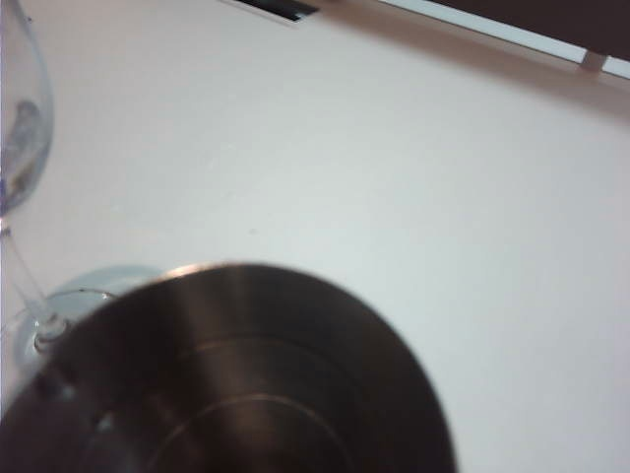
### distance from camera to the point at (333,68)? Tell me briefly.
The depth is 46.9 cm.

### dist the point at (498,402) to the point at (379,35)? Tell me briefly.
~44.7 cm

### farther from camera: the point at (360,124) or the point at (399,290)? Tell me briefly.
Looks like the point at (360,124).

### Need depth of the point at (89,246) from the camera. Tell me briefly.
Somewhere near 27.8 cm.

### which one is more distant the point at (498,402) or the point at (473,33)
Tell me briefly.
the point at (473,33)

